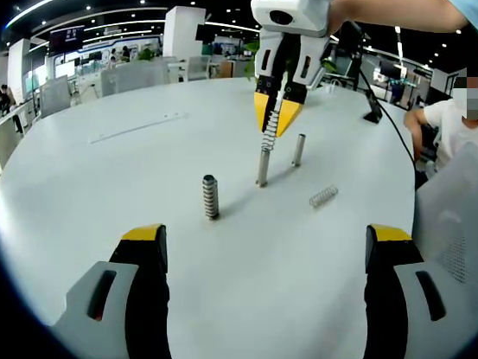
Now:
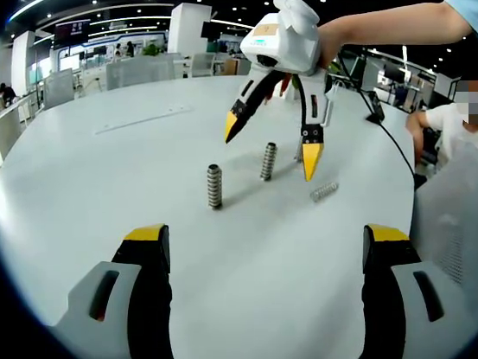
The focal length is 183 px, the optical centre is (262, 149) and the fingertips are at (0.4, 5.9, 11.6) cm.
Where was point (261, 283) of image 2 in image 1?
[260, 292]
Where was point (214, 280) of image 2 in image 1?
[213, 290]
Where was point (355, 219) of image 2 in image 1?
[356, 223]
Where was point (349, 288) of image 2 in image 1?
[351, 291]
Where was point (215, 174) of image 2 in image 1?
[210, 185]
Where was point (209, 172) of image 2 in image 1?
[204, 183]
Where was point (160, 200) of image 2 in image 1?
[157, 210]
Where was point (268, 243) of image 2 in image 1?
[266, 252]
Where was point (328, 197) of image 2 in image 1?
[328, 202]
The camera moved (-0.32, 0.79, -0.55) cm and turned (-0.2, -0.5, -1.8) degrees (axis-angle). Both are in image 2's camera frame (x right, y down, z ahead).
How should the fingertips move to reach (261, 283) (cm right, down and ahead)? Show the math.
In image 1: (260, 292)
Lens distortion: too large to triangulate
Estimated depth ≈ 13.4 cm
Right of the camera ≈ -0.1 cm
Down from the camera ≈ 12.2 cm
From the fingertips = (right, down, depth) − fingertips = (-0.1, 12.2, 13.4) − (0.4, 5.9, 11.6) = (-0.5, 6.3, 1.8) cm
Between the fingers? no
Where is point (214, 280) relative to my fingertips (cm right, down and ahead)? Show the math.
In image 1: (213, 290)
Lens distortion: too large to triangulate
Estimated depth ≈ 12.9 cm
Right of the camera ≈ -4.3 cm
Down from the camera ≈ 11.8 cm
From the fingertips = (right, down, depth) − fingertips = (-4.3, 11.8, 12.9) − (0.4, 5.9, 11.6) = (-4.7, 5.9, 1.3) cm
Between the fingers? no
